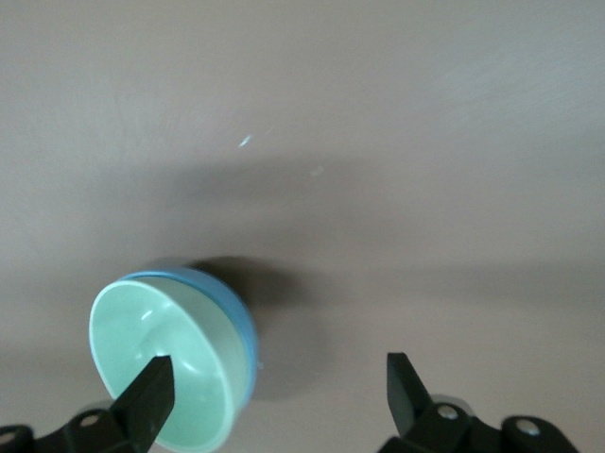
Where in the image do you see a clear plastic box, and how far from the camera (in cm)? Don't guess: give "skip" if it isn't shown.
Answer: skip
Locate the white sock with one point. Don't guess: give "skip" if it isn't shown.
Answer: skip
Where in the image can you see the blue bowl? Don't guess: give "skip" if it isn't shown.
Answer: 237,311
